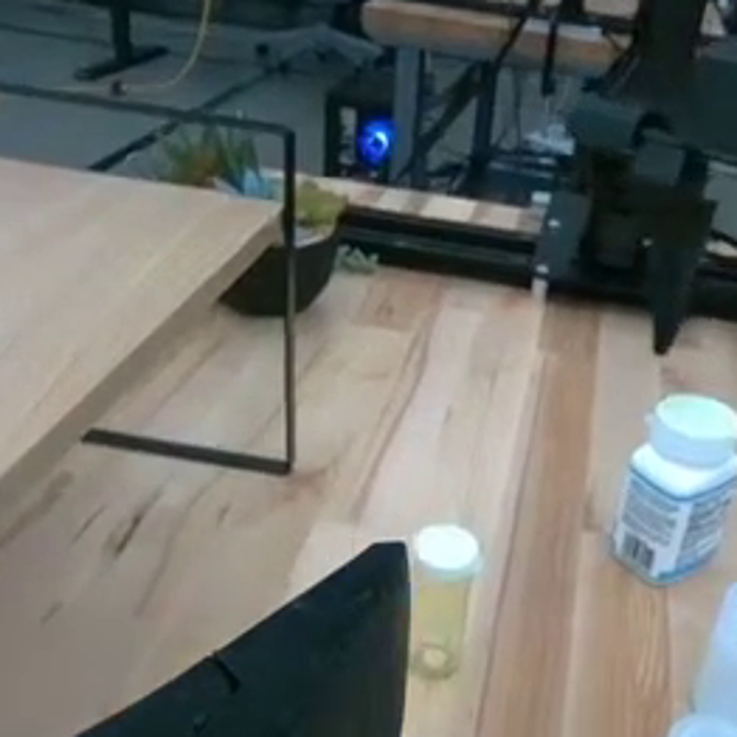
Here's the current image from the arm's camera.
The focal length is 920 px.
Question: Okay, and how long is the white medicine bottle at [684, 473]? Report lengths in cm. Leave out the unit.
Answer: 9.3

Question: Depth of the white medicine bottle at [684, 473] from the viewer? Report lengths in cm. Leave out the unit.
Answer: 41.5

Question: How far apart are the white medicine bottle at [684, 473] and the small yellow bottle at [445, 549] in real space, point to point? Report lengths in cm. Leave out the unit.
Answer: 12.6

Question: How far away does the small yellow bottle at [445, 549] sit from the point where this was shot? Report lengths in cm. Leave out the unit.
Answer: 35.1

